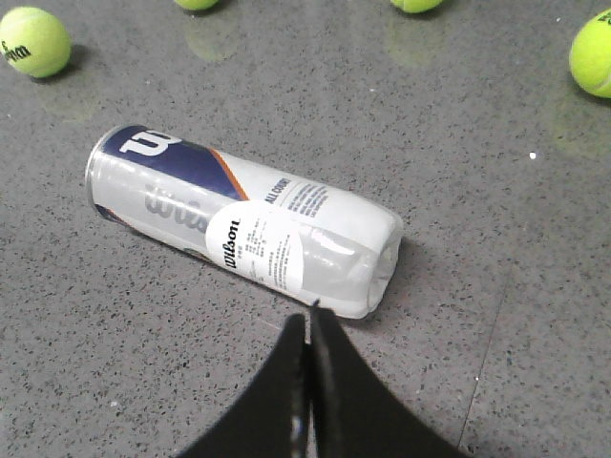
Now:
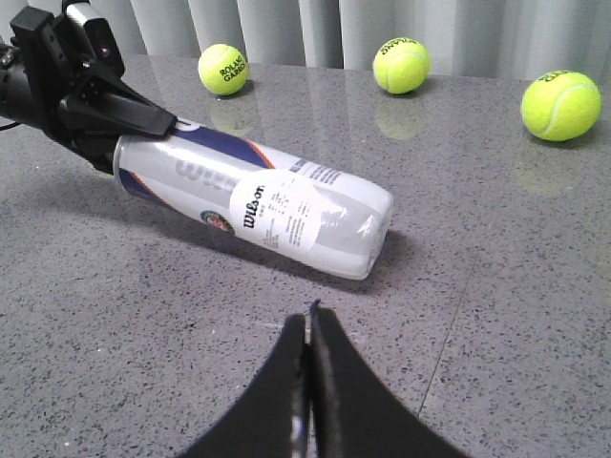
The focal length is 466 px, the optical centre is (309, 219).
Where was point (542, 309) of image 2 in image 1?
[585, 352]
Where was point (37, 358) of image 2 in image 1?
[18, 403]
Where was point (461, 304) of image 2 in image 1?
[491, 343]
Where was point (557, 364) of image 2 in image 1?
[598, 428]
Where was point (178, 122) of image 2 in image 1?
moved
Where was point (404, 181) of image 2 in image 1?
[422, 156]
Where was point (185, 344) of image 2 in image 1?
[179, 391]
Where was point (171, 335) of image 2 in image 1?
[162, 377]
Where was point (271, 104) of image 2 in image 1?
[257, 26]
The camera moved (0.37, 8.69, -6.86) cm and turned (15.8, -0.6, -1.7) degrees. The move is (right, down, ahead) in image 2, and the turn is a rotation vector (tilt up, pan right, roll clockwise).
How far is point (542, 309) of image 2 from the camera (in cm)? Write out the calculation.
Same point in image 1: (585, 352)
Lens distortion: small
Without the rotation = (585, 352) rotated by (-15.8, 0.6, 1.7) degrees = (623, 519)
Disparity in y = 519 − 309 = 210 px
Pixels from centre = 519 − 219 = 300 px
Depth = (focal length × move down − pixels from centre × move ahead) / disparity = (466 × 8.69 − 300 × (-6.86)) / 210 = (4049.54 − (-2058)) / 210 = 6107.54 / 210 = 29.1 cm
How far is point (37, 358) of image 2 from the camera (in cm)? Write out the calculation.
Same point in image 1: (18, 403)
Lens distortion: small
Without the rotation = (18, 403) rotated by (-15.8, 0.6, 1.7) degrees = (-31, 561)
Disparity in y = 561 − 358 = 203 px
Pixels from centre = 561 − 219 = 342 px
Depth = (focal length × move down − pixels from centre × move ahead) / disparity = (466 × 8.69 − 342 × (-6.86)) / 203 = (4049.54 − (-2346.12)) / 203 = 6395.66 / 203 = 31.5 cm
